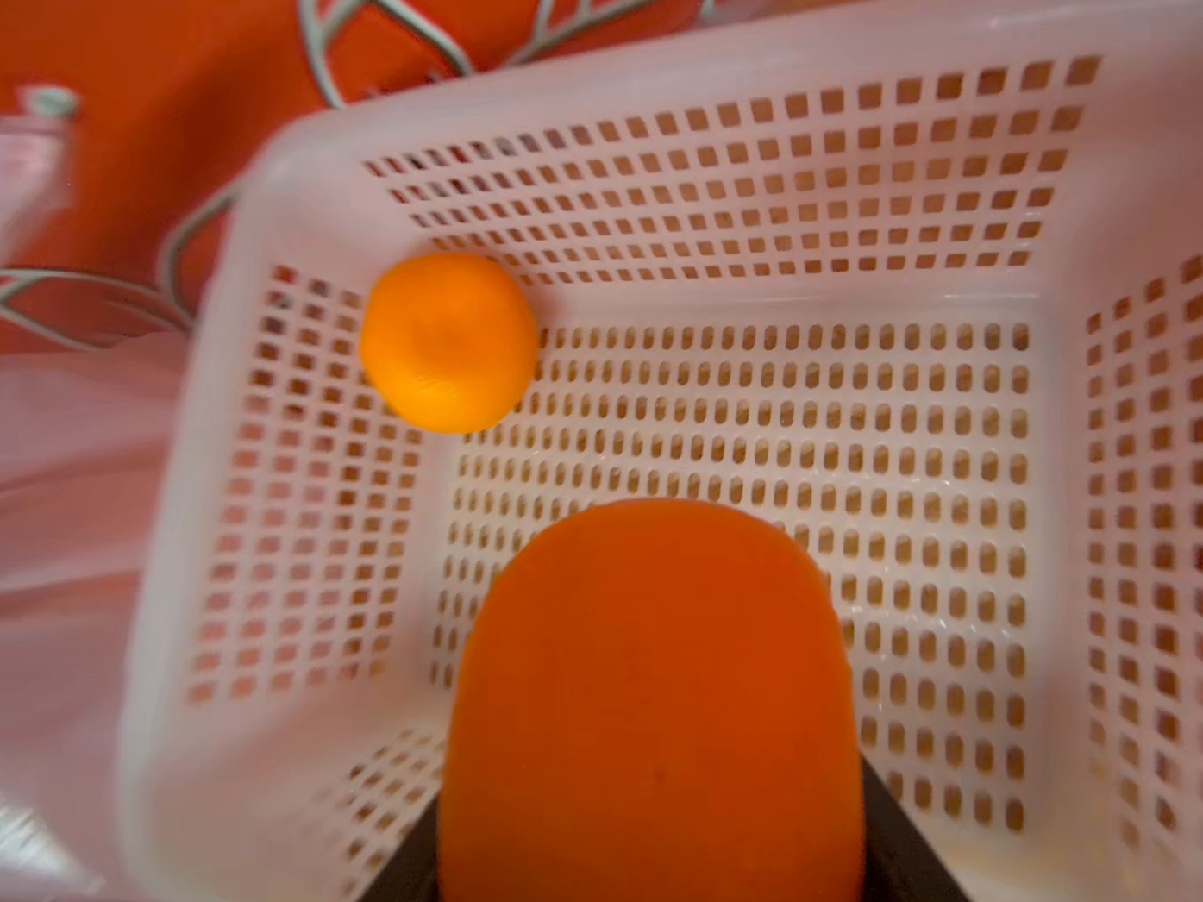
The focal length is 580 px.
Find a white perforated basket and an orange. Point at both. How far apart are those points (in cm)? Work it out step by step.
White perforated basket: pixel (936, 259), depth ≈ 21.7 cm
Orange: pixel (655, 802), depth ≈ 6.4 cm
Offset in the image plane ≈ 14.3 cm
Depth offset = 21.7 − 6.4 = 15.3 cm
Total distance = √(offset in the image plane² + depth offset²) = √(14.3² + 15.3²) = 20.9 cm
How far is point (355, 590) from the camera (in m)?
0.27
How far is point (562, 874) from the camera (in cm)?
6.2
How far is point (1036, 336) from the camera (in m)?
0.22
